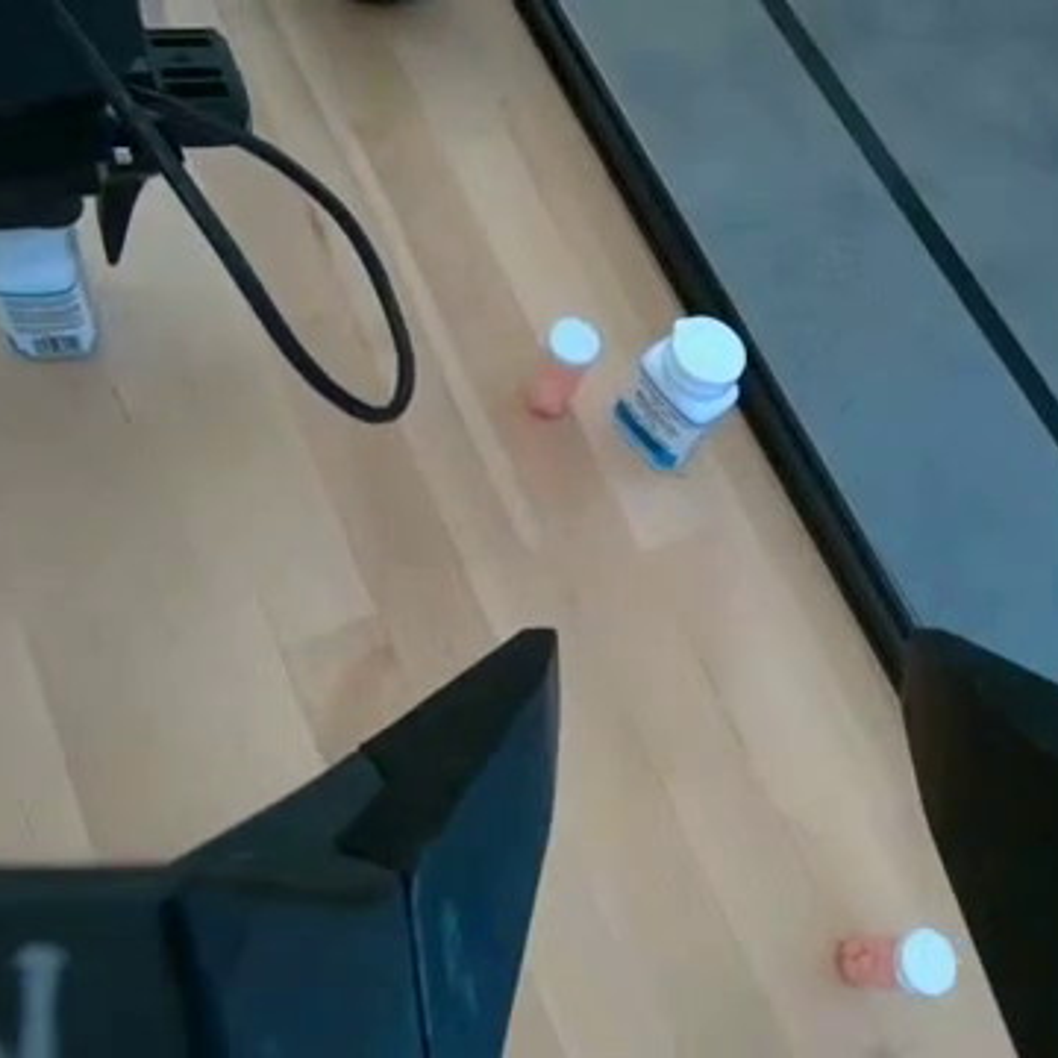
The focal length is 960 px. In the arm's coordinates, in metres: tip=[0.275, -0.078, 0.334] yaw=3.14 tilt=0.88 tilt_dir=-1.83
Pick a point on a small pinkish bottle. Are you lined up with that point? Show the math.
Small pinkish bottle: at (574, 342)
Going straight down, the gripper lands at: (420, 935)
Offset right in the image ≈ 0.042 m
Offset up in the image ≈ 0.269 m
Image right, in the arm's axes = (cos(yaw), sin(yaw)) = (cos(3.14), sin(3.14)) = (-1.000, 0.002)
Image up, in the arm's axes = (-sin(yaw), cos(yaw)) = (-0.002, -1.000)
Move = offset right · image right + offset up · image up = 0.042 · (-1.000, 0.002) + 0.269 · (-0.002, -1.000) = (-0.043, -0.269) m
New position = tip + move = (0.275, -0.078) + (-0.043, -0.269) = (0.232, -0.347) m
Distance to move = √((-0.043)² + (-0.269)²) = 0.272 m
Lined up (within 0.02 m)? 0.272 ≥ 0.02, so no
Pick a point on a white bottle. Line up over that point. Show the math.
White bottle: at (683, 395)
Going straight down, the gripper lands at: (420, 935)
Offset right in the image ≈ 0.098 m
Offset up in the image ≈ 0.246 m
Image right, in the arm's axes = (cos(yaw), sin(yaw)) = (cos(3.14), sin(3.14)) = (-1.000, 0.002)
Image up, in the arm's axes = (-sin(yaw), cos(yaw)) = (-0.002, -1.000)
Move = offset right · image right + offset up · image up = 0.098 · (-1.000, 0.002) + 0.246 · (-0.002, -1.000) = (-0.098, -0.246) m
New position = tip + move = (0.275, -0.078) + (-0.098, -0.246) = (0.177, -0.324) m
Distance to move = √((-0.098)² + (-0.246)²) = 0.265 m
Lined up to begin with (within 0.02 m)? 0.265 ≥ 0.02, so no
